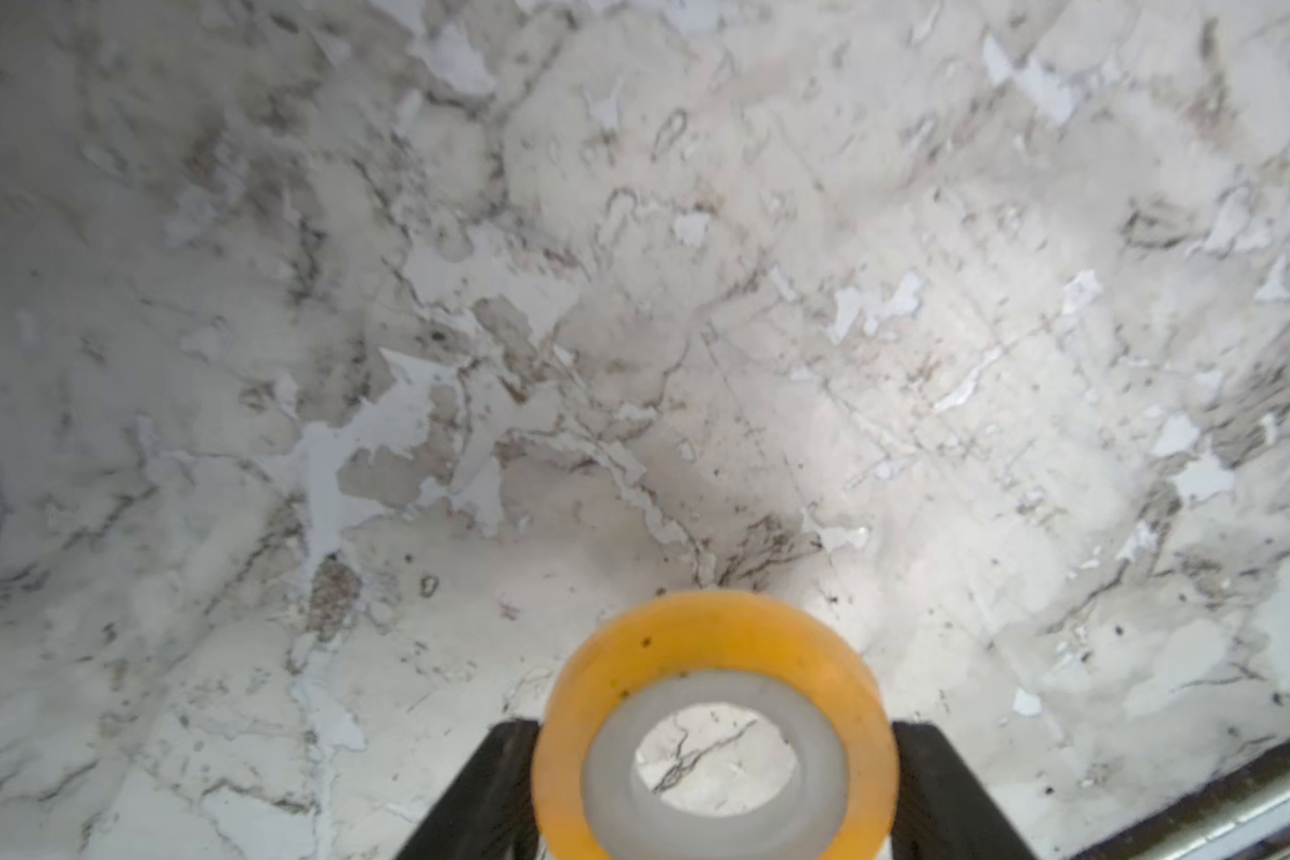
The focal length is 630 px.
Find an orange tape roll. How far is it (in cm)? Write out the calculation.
Location: (714, 646)
Opposite edges: (533, 759), (896, 759)
Span in the image = 896 - 533 = 363 px
Physical span ≈ 4.9 cm
Distance from the camera = focal length · physical span / span in the image = 630 · 4.9 / 363 = 8.5 cm
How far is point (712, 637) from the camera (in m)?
0.08
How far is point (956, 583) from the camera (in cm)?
13.3
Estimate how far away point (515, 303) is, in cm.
11.4
